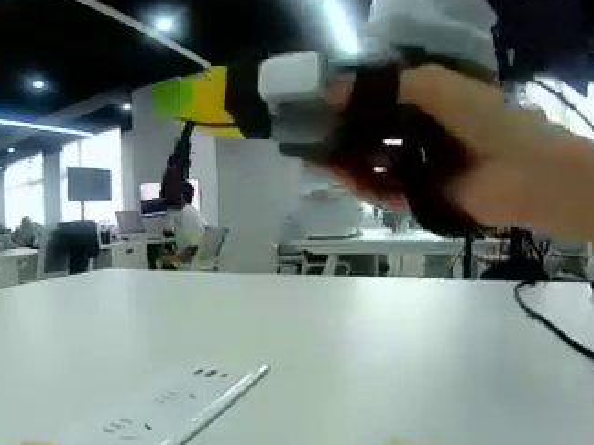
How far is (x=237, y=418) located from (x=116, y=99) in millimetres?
5322

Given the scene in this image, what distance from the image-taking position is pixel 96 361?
0.262m

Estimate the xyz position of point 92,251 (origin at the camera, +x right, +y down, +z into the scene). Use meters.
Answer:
(-1.168, 0.153, 2.005)

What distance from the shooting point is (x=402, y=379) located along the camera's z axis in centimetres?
24.5

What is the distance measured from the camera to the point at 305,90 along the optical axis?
6.91 inches

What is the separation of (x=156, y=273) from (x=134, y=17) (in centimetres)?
316.7

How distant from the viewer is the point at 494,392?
0.700 ft

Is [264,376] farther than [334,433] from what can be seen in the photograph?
Yes

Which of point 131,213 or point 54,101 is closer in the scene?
point 131,213

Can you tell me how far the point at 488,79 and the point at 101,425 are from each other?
27.7 centimetres

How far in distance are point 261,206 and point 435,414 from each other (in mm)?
5193

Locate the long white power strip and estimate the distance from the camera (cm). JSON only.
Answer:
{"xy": [145, 431], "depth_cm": 16.8}

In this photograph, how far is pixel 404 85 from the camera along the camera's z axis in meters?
0.177

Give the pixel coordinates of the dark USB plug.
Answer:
[180, 165]

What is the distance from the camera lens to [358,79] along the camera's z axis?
0.180 metres

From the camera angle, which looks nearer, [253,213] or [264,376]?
[264,376]

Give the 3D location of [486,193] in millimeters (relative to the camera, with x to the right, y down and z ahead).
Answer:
(88, -15, 163)

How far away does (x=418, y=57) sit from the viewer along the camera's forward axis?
179 mm

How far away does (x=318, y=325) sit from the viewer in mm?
391
